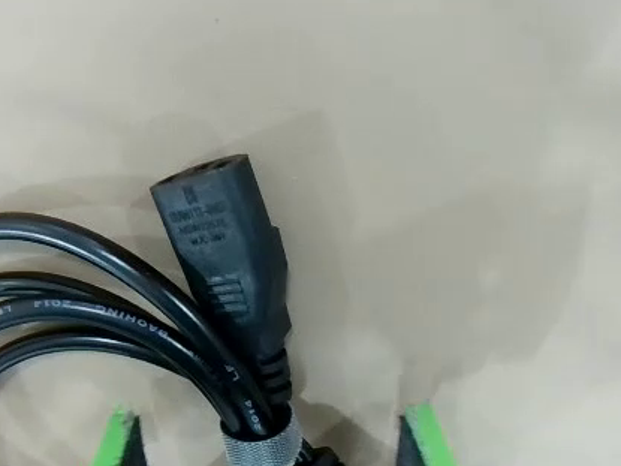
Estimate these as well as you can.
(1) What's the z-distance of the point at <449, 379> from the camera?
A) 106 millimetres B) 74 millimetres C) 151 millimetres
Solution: C)
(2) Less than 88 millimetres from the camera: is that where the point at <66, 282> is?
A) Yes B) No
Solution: B)
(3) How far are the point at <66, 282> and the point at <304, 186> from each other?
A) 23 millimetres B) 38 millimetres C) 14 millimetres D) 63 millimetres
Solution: D)
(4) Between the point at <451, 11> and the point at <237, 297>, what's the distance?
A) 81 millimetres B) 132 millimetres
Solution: A)
